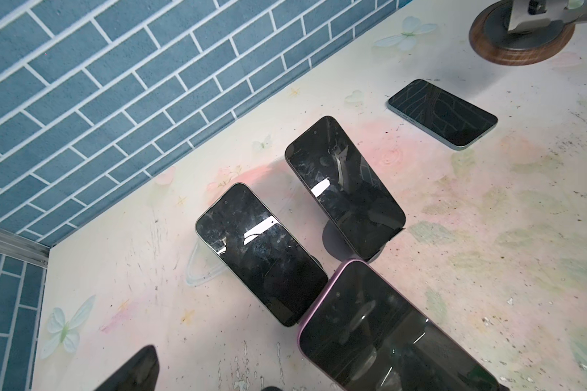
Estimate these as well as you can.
Does the glossy phone near 325,159 fall short of being as close to the camera as the purple-edged phone near 381,349?
Yes
After turning the picture upside down, would the glossy phone near 325,159 end up nearer the bottom edge than the purple-edged phone near 381,349?
Yes
